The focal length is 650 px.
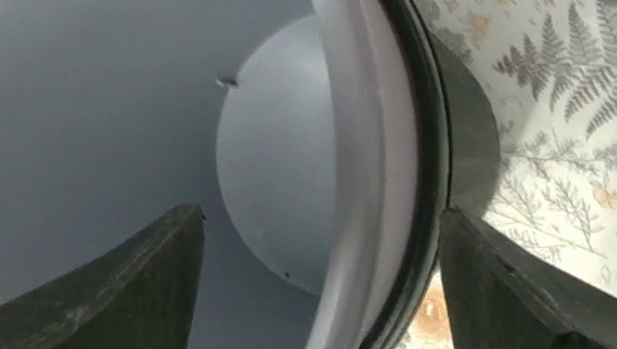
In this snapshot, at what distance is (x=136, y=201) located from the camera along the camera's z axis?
14.01 inches

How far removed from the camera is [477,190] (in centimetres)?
46.4

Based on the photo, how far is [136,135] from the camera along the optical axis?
36.1 cm

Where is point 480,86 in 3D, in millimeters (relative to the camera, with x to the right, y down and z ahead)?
(128, -65, 473)

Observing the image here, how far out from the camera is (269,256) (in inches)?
15.31

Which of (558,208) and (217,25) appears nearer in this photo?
(217,25)

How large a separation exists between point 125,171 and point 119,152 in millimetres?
11

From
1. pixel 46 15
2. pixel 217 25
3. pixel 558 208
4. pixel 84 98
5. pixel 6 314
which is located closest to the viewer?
pixel 6 314

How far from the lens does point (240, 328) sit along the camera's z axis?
0.32 metres

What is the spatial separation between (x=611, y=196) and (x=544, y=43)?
116 mm

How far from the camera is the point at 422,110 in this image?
8.25 inches

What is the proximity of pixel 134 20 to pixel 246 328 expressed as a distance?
6.62 inches

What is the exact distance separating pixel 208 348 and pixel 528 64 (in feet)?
0.99

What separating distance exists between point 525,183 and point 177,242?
0.38m

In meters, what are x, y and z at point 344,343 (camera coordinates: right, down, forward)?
(0.008, 0.037, 0.144)

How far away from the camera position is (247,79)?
40.4 centimetres

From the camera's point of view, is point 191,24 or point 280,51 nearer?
point 191,24

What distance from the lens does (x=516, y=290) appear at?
91 mm

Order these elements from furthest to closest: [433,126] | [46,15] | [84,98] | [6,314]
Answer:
[84,98]
[46,15]
[433,126]
[6,314]

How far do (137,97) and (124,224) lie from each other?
7.1 centimetres

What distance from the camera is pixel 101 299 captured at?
0.09 m

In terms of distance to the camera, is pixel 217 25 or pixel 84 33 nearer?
pixel 84 33

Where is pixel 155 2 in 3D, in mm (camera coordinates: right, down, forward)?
(-80, -90, 331)
